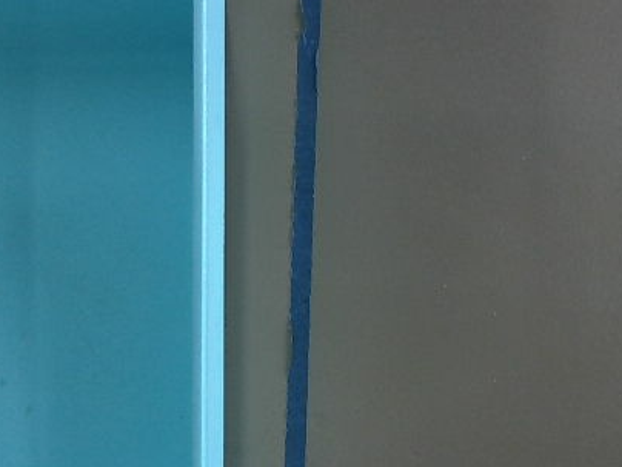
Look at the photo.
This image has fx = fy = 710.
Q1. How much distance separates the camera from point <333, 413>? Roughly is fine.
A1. Somewhere near 35 cm.

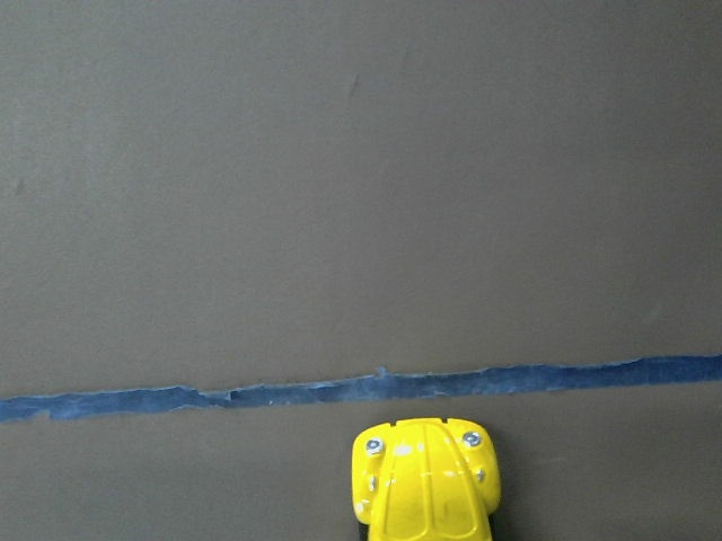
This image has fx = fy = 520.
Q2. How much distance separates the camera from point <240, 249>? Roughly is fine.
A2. Somewhere near 19 cm.

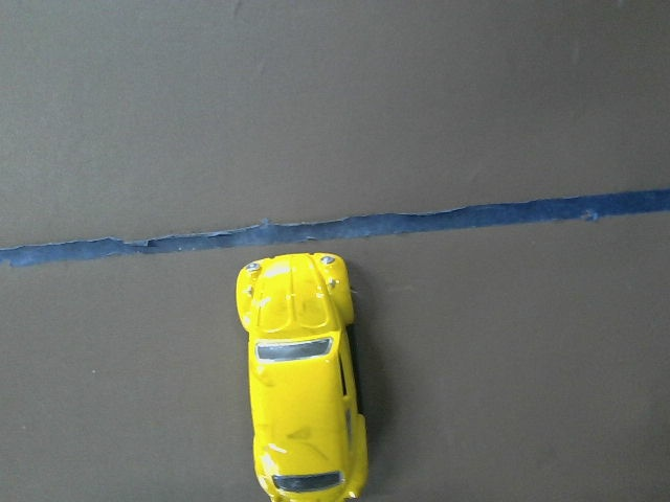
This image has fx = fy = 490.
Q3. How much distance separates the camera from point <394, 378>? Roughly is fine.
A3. Somewhere near 22 cm.

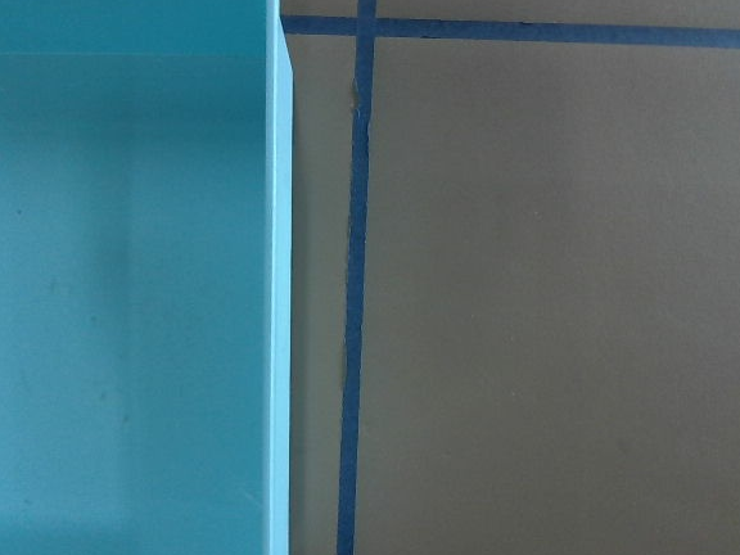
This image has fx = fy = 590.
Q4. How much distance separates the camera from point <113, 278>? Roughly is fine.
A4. Somewhere near 34 cm.

